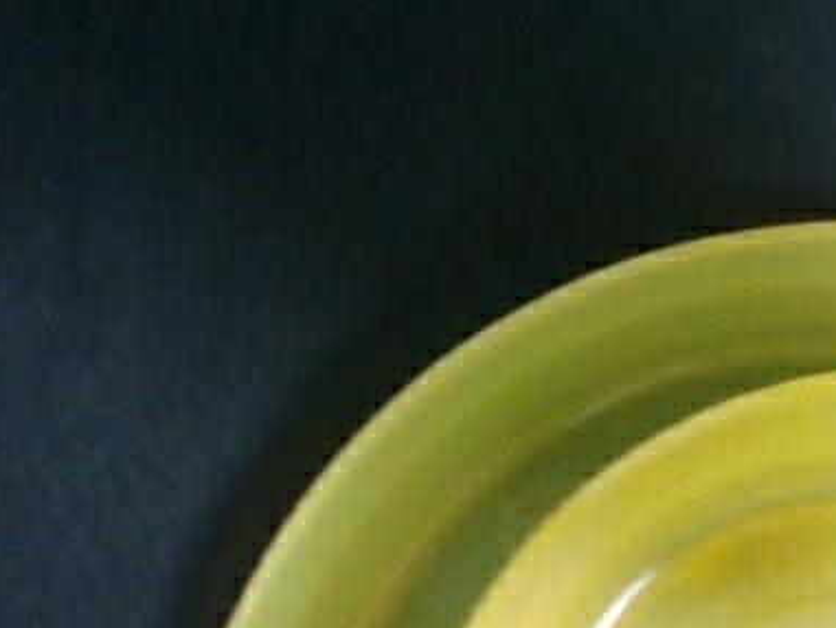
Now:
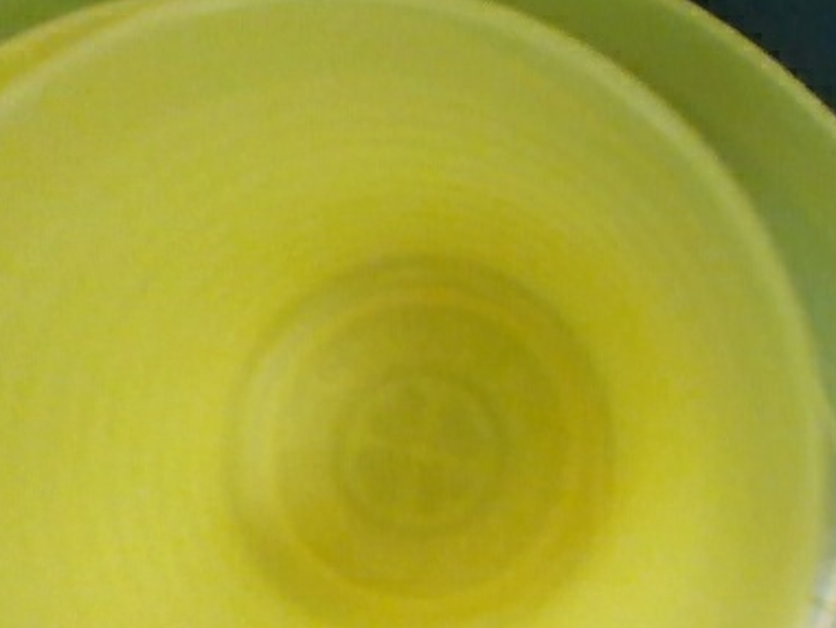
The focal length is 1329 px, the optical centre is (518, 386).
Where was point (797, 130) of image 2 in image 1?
out of view
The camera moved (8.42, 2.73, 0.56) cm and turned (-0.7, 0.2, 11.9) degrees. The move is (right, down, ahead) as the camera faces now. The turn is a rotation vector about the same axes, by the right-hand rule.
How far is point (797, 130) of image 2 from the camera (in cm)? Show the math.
In image 1: out of view, so can't triangulate
Estimated depth ≈ 17.5 cm
